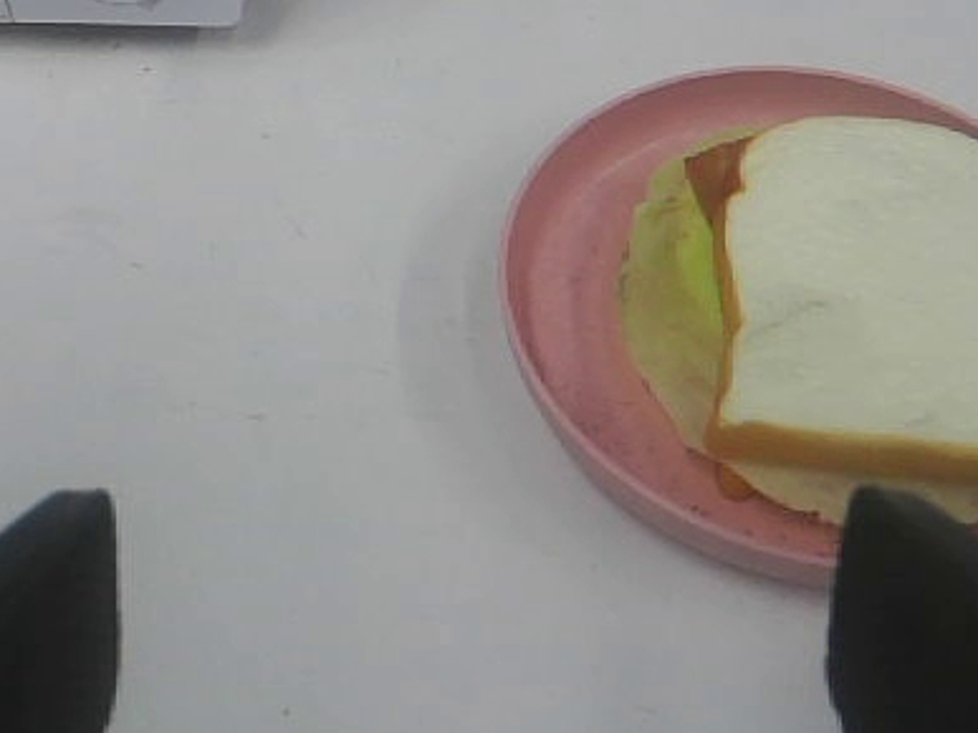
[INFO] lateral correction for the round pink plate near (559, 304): right
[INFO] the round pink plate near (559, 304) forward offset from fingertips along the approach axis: 0.303m
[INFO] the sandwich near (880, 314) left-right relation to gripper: right
